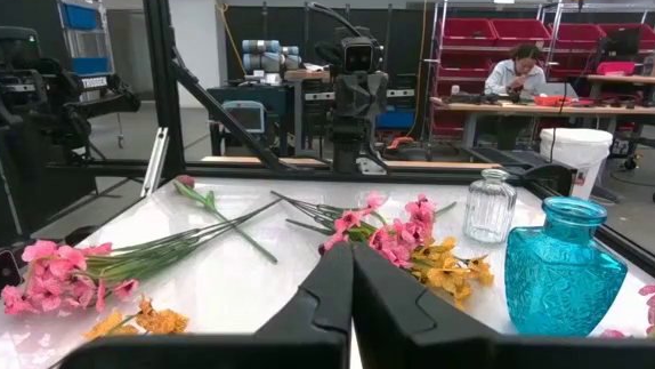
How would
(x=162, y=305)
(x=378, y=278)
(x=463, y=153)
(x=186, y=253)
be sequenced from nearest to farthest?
(x=378, y=278)
(x=162, y=305)
(x=186, y=253)
(x=463, y=153)

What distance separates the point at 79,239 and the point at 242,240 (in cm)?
22.7

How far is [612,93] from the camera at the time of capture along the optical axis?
3.54 metres

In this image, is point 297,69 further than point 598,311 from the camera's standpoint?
Yes

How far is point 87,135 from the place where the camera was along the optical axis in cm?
77.9

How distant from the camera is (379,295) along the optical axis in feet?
0.24

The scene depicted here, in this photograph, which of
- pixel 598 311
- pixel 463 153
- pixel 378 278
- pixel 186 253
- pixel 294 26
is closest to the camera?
pixel 378 278

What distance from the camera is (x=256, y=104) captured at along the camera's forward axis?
2.68 meters

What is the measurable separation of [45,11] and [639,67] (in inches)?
196.10

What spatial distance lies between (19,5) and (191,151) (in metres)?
2.01

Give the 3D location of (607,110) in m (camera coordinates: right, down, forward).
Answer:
(2.168, -0.573, 2.903)

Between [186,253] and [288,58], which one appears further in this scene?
[288,58]

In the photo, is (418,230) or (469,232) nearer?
(418,230)

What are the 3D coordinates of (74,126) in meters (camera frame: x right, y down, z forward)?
(-0.527, -0.121, 0.749)

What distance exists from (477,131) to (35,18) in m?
3.43

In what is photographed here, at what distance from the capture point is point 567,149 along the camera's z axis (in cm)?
258.5

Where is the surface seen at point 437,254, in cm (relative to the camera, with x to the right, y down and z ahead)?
(11.3, 7.2, 38.2)

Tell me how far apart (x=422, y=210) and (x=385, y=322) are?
12.98 inches

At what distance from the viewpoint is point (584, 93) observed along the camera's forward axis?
3618 millimetres

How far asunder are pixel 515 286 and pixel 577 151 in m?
2.75

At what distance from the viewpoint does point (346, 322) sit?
0.06 metres

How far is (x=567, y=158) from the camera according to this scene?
2609mm

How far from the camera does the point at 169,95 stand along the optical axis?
2.333 ft
